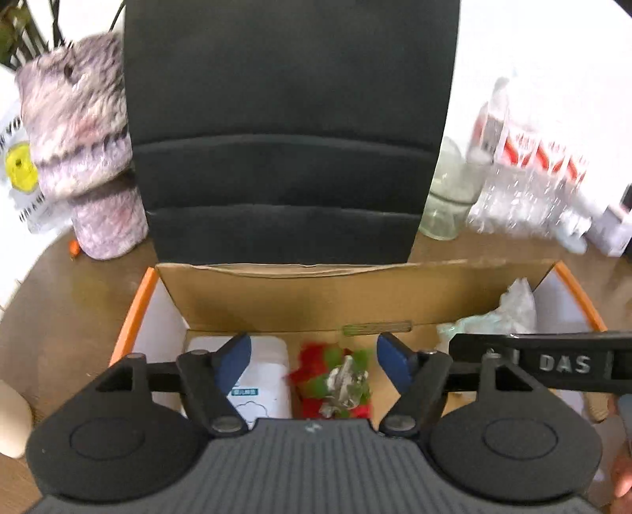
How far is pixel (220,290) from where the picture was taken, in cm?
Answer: 19.2cm
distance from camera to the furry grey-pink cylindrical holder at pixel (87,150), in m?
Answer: 0.193m
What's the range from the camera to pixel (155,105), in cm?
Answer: 17.9cm
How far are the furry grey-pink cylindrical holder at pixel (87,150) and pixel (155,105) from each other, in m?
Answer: 0.087m
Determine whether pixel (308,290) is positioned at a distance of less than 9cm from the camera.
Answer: no
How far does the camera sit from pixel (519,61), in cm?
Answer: 22.8cm
